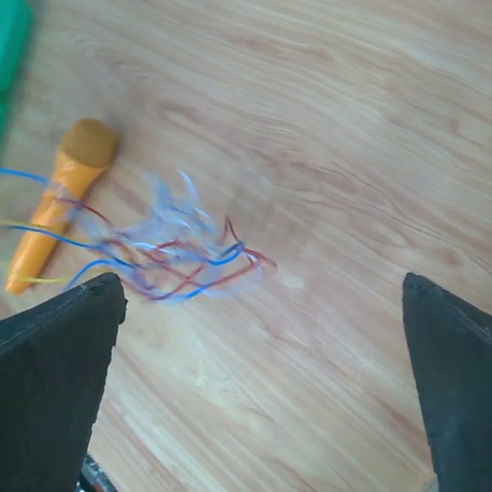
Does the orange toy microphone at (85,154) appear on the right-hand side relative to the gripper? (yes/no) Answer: no
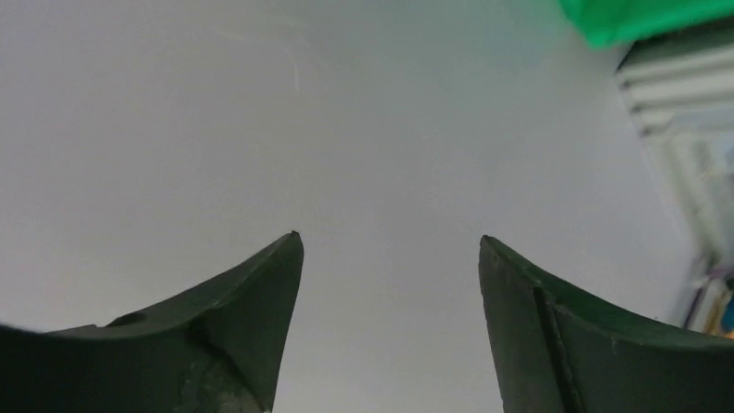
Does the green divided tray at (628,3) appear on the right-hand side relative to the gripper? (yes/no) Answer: yes
